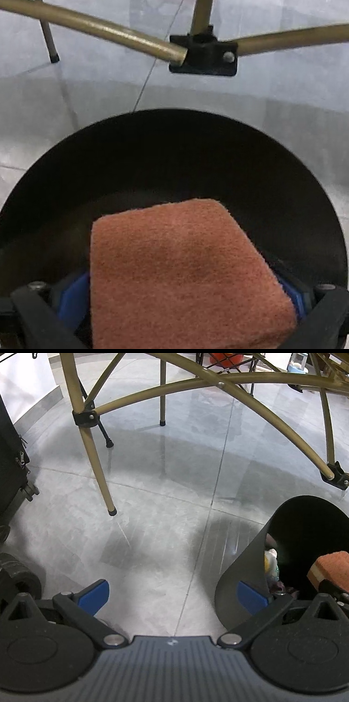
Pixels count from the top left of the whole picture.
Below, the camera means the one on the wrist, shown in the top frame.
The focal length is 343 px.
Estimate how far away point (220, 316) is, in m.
0.095
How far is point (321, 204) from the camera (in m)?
0.201
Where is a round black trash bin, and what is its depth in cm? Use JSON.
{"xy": [162, 151], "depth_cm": 26.7}
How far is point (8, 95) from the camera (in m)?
0.673
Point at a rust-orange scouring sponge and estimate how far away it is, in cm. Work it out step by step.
Position in the image: (181, 270)
Endpoints: (90, 286), (277, 281)
Size in the image = sqrt((277 - 90)^2 + (286 - 281)^2) = 187 px
Physical size: about 6.2 cm
Depth = focal length * physical size / size in the image = 343 * 6.2 / 187 = 11.4 cm
